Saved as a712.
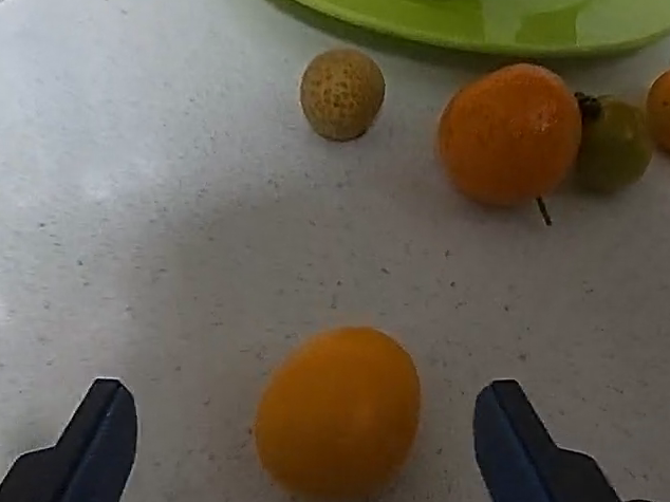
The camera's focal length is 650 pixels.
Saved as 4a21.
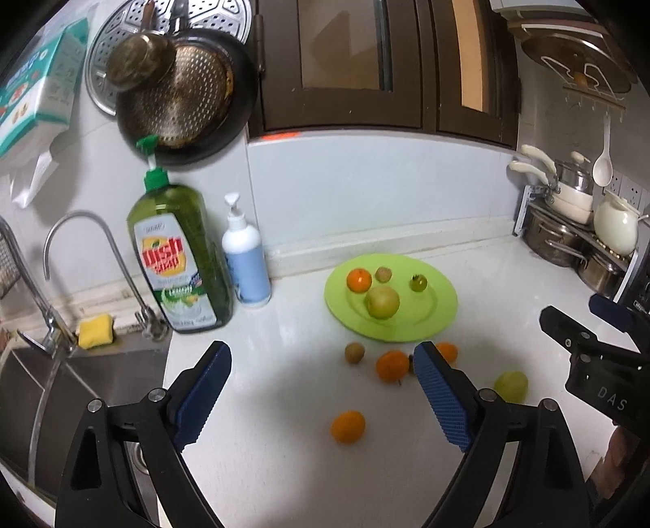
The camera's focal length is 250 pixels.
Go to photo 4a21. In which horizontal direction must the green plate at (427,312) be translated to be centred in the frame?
left
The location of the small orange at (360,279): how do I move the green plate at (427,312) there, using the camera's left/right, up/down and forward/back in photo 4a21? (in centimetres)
left 10.6 cm, up 5.3 cm and forward 3.5 cm
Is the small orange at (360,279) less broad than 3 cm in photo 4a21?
no
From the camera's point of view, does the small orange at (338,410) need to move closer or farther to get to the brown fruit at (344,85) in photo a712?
farther
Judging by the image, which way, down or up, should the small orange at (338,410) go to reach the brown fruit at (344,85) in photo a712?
up
